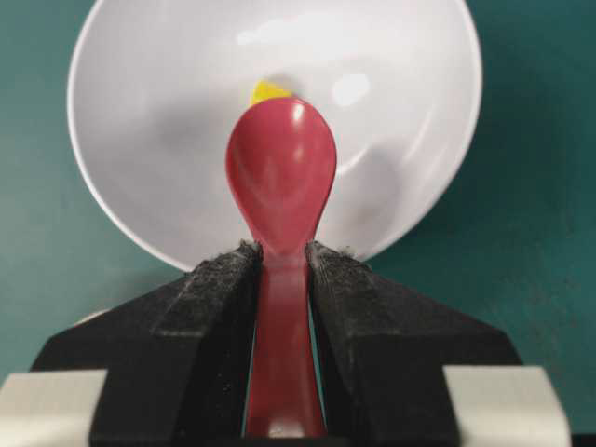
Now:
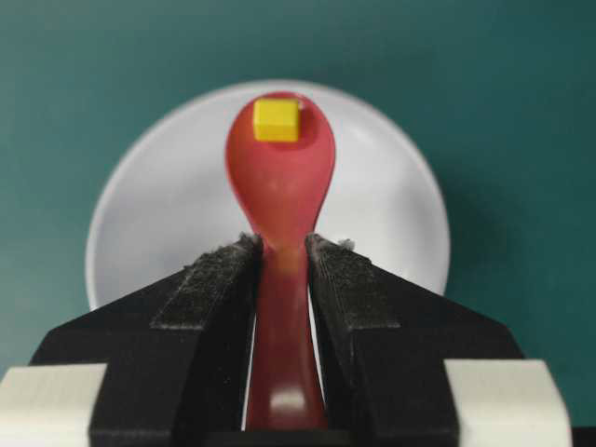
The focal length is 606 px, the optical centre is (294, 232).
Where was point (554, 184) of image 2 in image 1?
out of view
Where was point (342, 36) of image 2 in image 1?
out of view
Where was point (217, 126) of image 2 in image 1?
out of view
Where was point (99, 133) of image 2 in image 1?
out of view
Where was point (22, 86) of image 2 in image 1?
out of view
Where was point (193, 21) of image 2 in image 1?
out of view
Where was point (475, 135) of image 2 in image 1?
out of view
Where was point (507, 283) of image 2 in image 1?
[555, 111]
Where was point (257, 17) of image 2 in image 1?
out of view
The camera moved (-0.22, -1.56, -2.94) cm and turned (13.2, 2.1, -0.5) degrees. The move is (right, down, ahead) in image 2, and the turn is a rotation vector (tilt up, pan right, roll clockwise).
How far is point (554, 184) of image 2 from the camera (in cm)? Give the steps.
Same point in image 1: out of view, so can't triangulate
Depth by eye ≈ 32.3 cm
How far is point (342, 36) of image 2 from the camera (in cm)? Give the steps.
Same point in image 1: out of view, so can't triangulate
Depth by eye ≈ 37.0 cm
